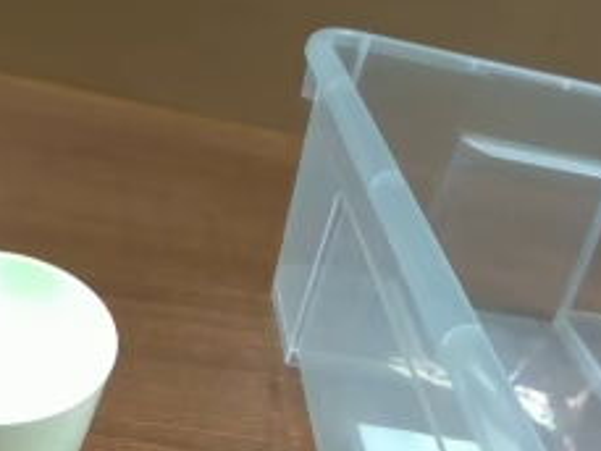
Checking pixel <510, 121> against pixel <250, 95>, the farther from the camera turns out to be pixel <250, 95>.
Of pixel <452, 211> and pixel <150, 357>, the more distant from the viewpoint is pixel <452, 211>.
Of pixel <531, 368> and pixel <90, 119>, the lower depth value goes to pixel <531, 368>.
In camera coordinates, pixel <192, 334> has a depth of 40 centimetres.
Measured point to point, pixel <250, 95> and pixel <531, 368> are 28 centimetres apart.
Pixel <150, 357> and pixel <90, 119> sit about 24 centimetres from each other.
